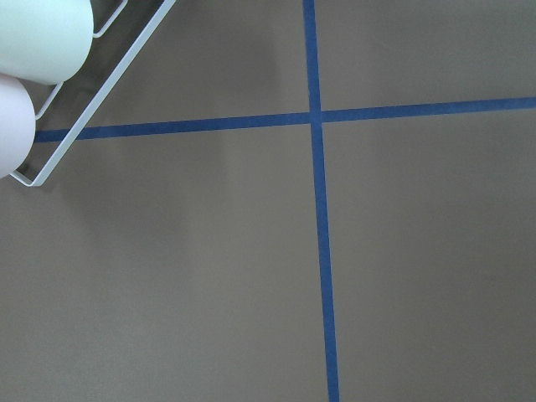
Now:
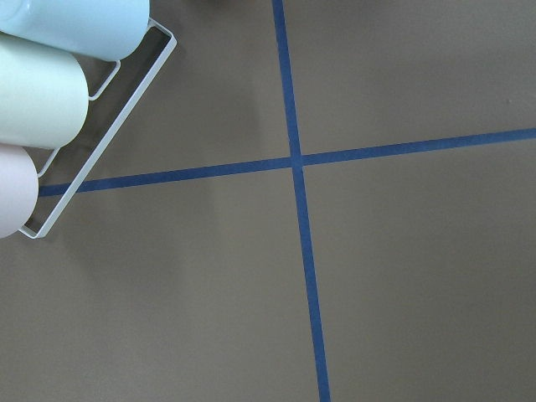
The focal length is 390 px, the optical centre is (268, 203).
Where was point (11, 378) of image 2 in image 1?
[4, 333]
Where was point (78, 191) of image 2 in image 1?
[78, 138]
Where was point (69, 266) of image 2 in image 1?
[67, 218]
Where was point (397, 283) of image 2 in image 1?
[414, 252]
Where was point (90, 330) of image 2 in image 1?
[88, 286]
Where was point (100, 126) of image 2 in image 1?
[103, 67]
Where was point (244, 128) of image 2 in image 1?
[261, 78]
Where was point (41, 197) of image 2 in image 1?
[37, 142]
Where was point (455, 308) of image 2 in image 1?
[472, 281]
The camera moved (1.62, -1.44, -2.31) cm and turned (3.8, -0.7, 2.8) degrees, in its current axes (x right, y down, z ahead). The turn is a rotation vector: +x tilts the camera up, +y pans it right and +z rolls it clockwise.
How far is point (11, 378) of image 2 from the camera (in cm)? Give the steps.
Same point in image 1: (4, 333)
Lens distortion: small
With the camera's turn undone = (4, 333) rotated by (-3.8, 0.7, -2.8) degrees = (12, 374)
Parallax in y = 374 - 378 = -4 px, too small to triangulate
Depth by eye ≈ 36.1 cm
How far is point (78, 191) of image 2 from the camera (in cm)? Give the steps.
Same point in image 1: (78, 138)
Lens distortion: small
With the camera's turn undone = (78, 138) rotated by (-3.8, 0.7, -2.8) degrees = (83, 174)
Parallax in y = 174 - 191 = -17 px
Pixels from centre = 174 - 203 = -29 px
Depth = (focal length · move down - pixels from centre · move ahead) / parallax = (390 · (-1.44) - (-29) · (-2.31)) / (-17) = (-561.6 - 66.99) / (-17) = -628.59 / (-17) = 37.0 cm
